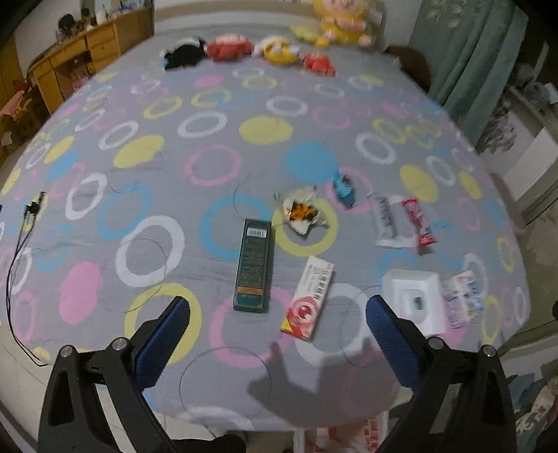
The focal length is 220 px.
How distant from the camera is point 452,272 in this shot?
31.0 centimetres

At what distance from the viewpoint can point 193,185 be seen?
33.0 cm

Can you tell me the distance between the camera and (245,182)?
13.59 inches

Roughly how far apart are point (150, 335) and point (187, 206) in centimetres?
26.1

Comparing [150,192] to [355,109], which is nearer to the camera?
[150,192]

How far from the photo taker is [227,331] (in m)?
0.230

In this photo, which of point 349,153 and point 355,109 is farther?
point 355,109

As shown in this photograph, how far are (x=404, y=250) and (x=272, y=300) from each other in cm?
23.1

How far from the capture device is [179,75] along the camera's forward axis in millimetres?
568

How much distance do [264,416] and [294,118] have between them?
21.59 inches

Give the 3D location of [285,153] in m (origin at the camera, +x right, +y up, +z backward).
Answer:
(0.012, 0.135, -0.392)

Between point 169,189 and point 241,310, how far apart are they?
0.731 ft

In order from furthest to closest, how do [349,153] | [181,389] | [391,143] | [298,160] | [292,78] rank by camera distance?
[292,78], [391,143], [349,153], [298,160], [181,389]

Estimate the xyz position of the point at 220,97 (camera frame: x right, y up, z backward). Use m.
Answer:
(-0.149, 0.335, -0.486)

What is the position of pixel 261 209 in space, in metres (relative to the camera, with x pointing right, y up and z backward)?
(-0.026, 0.026, -0.323)

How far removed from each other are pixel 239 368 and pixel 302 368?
0.239ft

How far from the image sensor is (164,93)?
1.616ft

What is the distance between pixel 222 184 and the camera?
33.7 cm

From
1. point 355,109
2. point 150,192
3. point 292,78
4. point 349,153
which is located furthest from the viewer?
point 292,78

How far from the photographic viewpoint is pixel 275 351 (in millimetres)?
224

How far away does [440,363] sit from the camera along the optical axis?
52 mm

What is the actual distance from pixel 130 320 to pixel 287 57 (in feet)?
2.825

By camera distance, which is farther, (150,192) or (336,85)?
(336,85)
